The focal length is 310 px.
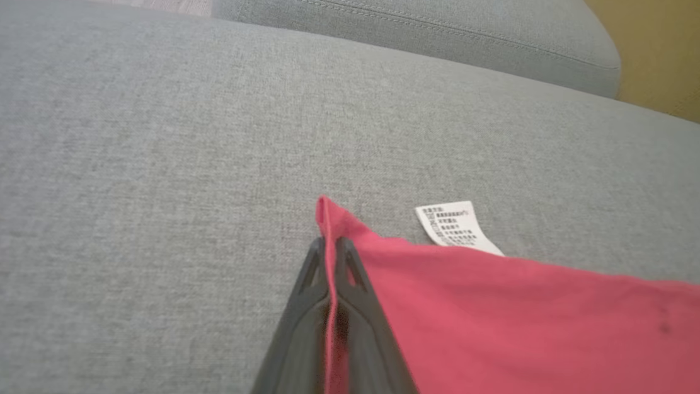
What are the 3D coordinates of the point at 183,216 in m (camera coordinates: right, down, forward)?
(-0.057, 0.007, 0.102)

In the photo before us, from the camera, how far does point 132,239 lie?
0.09 m

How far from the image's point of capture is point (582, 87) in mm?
425

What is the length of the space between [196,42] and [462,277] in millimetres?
176

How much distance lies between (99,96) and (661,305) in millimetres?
255

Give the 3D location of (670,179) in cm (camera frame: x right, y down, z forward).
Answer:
(20.1, -1.1, 19.5)

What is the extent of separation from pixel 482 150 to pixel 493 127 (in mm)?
24

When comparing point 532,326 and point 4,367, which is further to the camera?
point 532,326

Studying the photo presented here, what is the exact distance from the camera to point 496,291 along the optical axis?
114 mm

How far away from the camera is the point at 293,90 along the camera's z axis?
0.16m

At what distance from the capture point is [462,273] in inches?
4.48

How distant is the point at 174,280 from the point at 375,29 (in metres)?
0.33

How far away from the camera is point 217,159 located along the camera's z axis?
0.391ft

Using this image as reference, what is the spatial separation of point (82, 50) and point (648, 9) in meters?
0.68

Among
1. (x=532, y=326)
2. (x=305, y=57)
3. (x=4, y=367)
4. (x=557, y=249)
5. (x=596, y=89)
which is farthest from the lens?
(x=596, y=89)

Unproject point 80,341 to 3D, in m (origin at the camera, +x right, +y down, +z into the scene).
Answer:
(-0.073, 0.039, 0.074)

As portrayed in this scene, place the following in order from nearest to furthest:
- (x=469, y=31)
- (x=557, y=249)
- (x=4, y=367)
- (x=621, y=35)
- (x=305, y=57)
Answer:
1. (x=4, y=367)
2. (x=557, y=249)
3. (x=305, y=57)
4. (x=469, y=31)
5. (x=621, y=35)

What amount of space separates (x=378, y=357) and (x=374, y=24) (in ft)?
1.14

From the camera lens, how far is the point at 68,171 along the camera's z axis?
0.10m

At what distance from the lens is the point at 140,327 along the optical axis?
0.08 m

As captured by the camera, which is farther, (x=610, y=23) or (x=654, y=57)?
(x=610, y=23)

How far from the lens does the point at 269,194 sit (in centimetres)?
11.5

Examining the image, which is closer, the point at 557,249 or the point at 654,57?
the point at 557,249
